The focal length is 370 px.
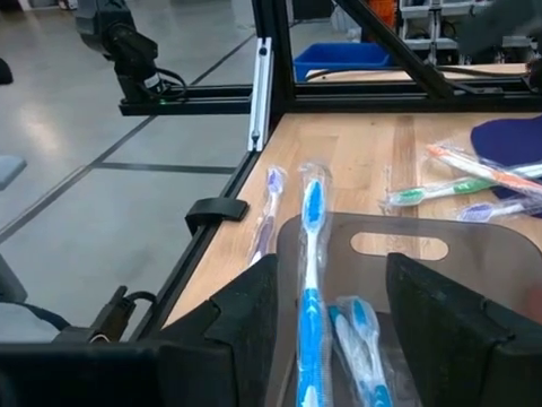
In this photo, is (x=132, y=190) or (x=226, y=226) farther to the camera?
(x=132, y=190)

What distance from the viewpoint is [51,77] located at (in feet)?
12.98

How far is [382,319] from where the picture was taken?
244mm

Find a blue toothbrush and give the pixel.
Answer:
(312, 254)

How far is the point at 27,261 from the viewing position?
1.65m

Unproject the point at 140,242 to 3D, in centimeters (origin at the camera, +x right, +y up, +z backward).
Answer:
(-57.1, -17.2, -164.2)

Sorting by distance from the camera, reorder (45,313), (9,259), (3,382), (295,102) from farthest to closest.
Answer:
(9,259) → (45,313) → (295,102) → (3,382)

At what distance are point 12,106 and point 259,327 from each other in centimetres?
417.4

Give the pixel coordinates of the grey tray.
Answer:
[430, 266]

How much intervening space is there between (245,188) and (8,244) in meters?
1.82

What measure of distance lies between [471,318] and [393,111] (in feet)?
1.55

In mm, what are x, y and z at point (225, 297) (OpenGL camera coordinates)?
(-9, -19, -74)

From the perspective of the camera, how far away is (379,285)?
234 millimetres

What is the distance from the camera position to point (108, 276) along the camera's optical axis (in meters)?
1.50

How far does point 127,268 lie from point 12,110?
8.892 feet

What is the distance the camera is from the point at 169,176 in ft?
6.82

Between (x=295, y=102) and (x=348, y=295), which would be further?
(x=295, y=102)

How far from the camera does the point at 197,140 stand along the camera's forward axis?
7.948ft

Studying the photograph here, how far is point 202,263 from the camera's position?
32.4 cm
